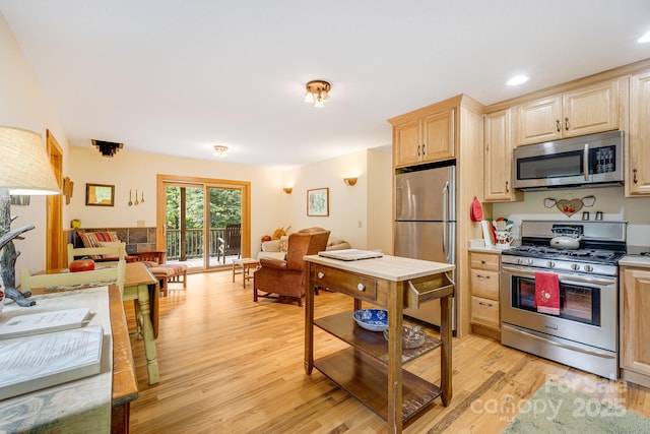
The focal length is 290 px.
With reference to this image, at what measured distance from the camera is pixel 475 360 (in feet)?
7.90

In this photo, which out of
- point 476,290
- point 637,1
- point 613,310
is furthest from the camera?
point 476,290

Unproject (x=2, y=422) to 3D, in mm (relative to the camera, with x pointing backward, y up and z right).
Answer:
(-543, -387, -608)

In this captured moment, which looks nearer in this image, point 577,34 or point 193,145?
point 577,34

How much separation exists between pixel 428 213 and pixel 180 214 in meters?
4.92

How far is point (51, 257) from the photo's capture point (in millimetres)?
3166

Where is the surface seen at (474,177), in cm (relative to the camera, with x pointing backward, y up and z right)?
(-299, 41, 155)

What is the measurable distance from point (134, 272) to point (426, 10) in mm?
2728

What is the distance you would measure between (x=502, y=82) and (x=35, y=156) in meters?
3.17

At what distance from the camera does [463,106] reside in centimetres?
281

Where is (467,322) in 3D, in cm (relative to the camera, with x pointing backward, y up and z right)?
(-292, -107, 144)

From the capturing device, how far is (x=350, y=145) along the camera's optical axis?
186 inches

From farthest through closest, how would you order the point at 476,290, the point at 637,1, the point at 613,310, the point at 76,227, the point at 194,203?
the point at 194,203 > the point at 76,227 > the point at 476,290 > the point at 613,310 > the point at 637,1

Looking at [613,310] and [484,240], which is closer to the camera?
[613,310]

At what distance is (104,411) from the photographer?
60 centimetres

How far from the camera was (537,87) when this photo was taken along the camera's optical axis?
2611 mm

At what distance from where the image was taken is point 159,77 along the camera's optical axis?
245 centimetres

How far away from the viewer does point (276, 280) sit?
3.88 m

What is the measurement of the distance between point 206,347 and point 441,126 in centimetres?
312

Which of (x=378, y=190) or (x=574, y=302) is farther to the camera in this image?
(x=378, y=190)

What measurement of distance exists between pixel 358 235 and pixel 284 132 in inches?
82.8

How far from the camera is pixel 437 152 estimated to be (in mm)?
2979

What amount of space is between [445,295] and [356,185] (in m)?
3.52
